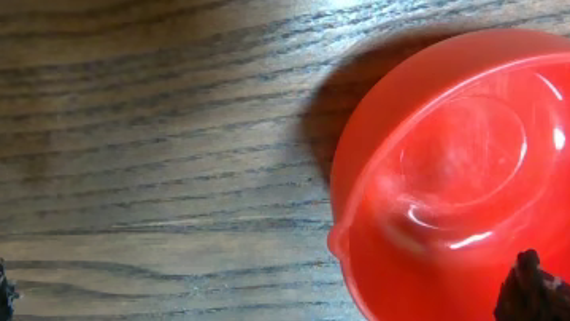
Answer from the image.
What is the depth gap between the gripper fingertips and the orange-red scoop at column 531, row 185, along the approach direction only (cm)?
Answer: 2.5
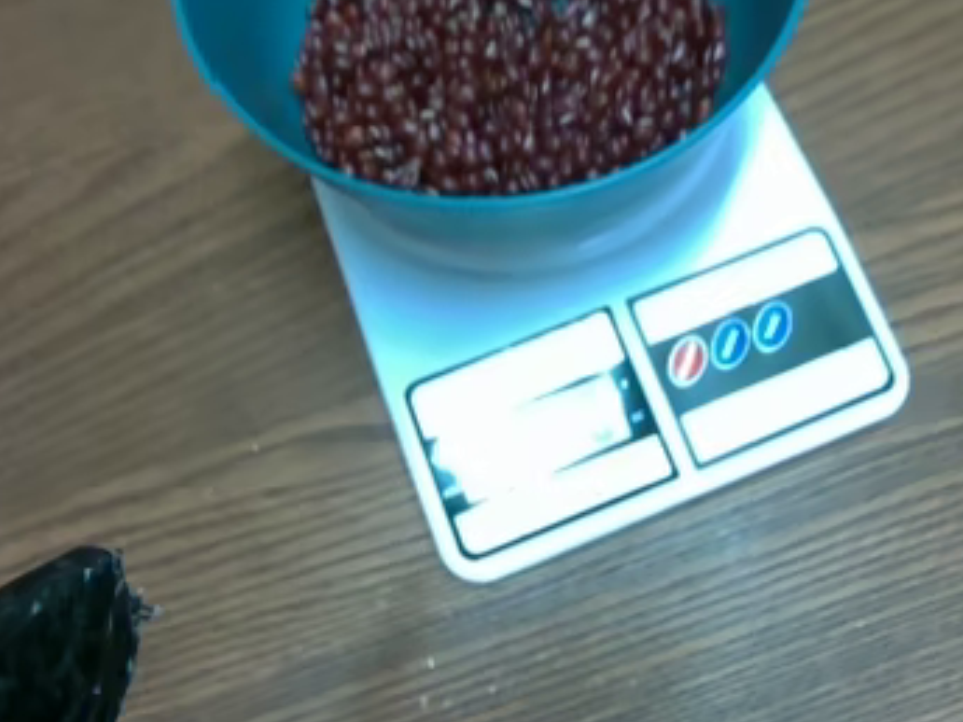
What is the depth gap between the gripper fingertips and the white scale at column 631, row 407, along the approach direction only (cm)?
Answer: 16.1
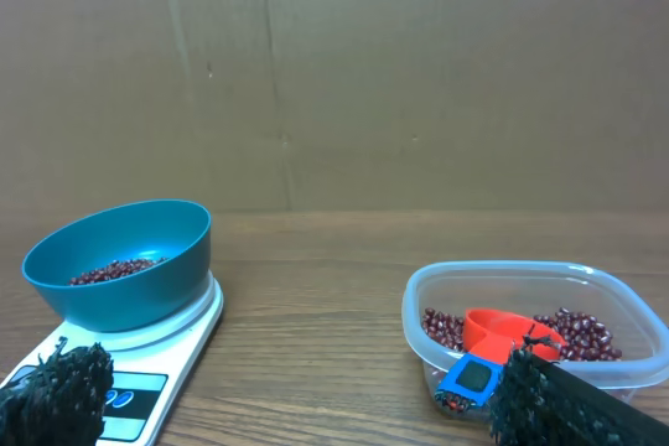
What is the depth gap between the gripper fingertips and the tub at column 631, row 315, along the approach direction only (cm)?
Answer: 15.1
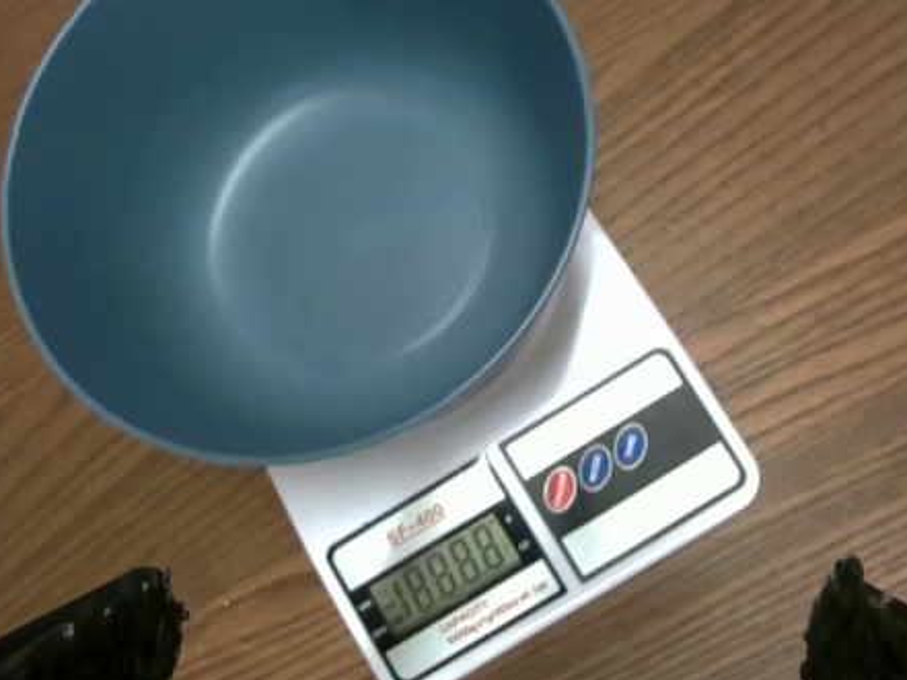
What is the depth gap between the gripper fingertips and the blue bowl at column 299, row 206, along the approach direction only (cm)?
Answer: 17.4
